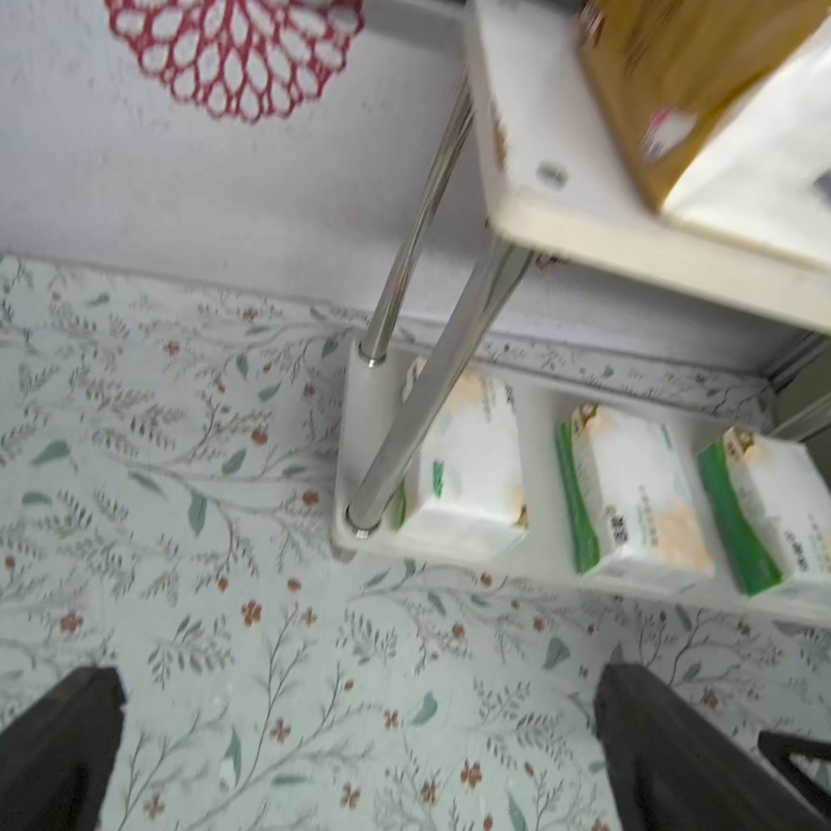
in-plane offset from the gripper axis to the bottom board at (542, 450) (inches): right 6.3 and down 7.1
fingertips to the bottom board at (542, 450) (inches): 16.9
